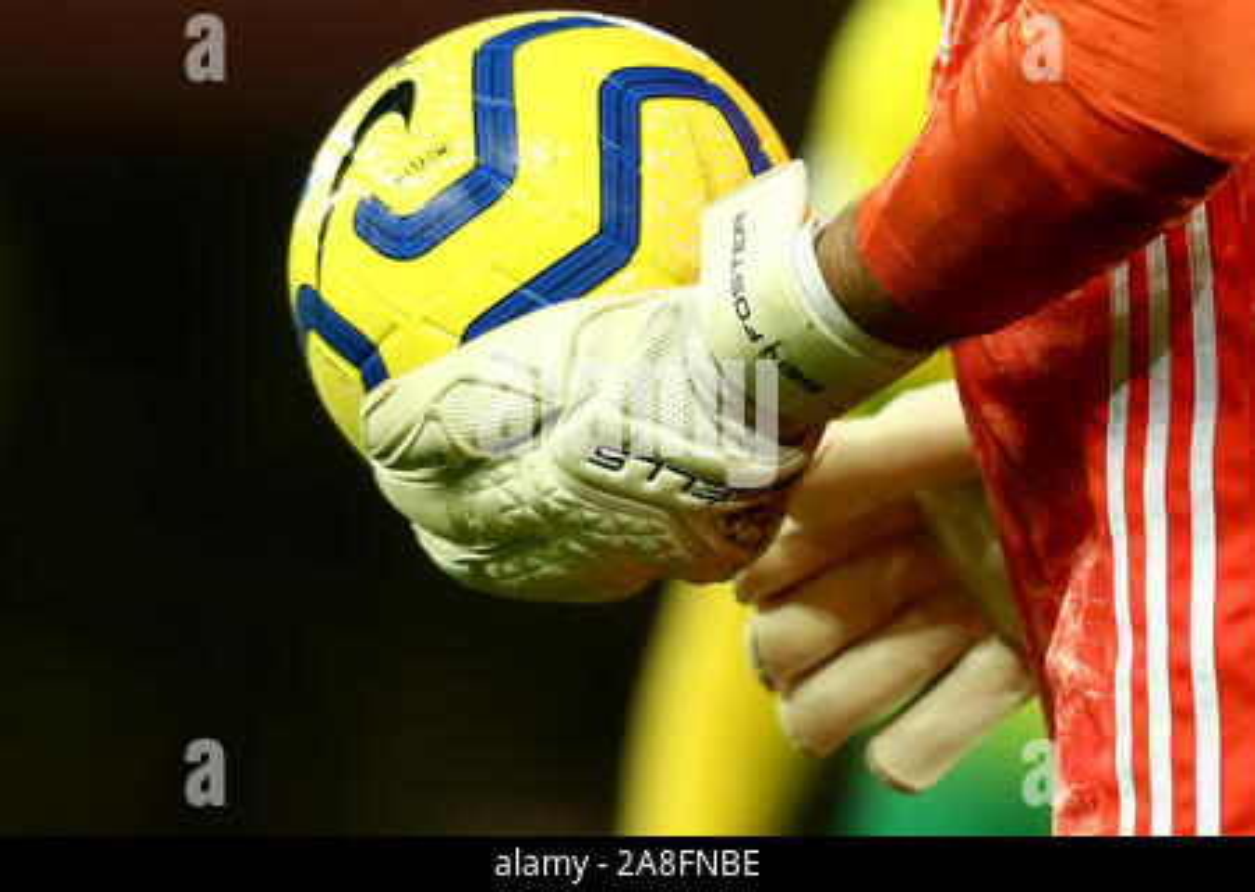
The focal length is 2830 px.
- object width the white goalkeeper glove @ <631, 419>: 13.0 cm
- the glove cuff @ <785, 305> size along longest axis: 9.9 cm
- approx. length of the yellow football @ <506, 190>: 22.5 cm
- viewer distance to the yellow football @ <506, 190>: 128.9 cm
